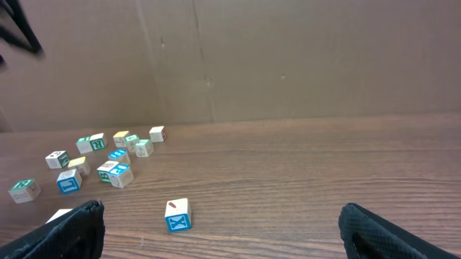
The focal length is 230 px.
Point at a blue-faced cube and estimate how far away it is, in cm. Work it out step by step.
Location: (69, 179)
Endpoints: (66, 171), (72, 191)
Span in the image = sqrt((72 - 66)^2 + (191 - 171)^2) = 21 px
Physical span: about 4.0 cm
Distance from the camera = focal length * physical span / span in the image = 230 * 4.0 / 21 = 43.8 cm
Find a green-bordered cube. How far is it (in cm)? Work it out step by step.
Location: (108, 165)
Endpoints: (101, 180), (110, 161)
Span in the image = sqrt((110 - 101)^2 + (180 - 161)^2) = 21 px
Physical span: about 3.9 cm
Distance from the camera = focal length * physical span / span in the image = 230 * 3.9 / 21 = 42.7 cm
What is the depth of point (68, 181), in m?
0.432
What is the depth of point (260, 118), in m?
0.630
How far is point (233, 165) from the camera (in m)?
0.454
